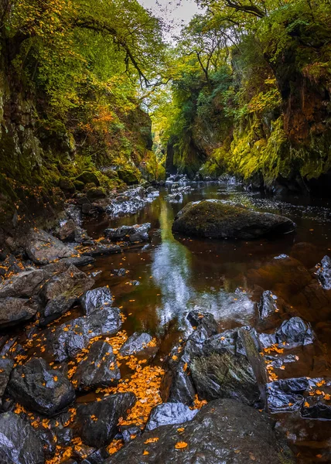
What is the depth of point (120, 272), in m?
6.88
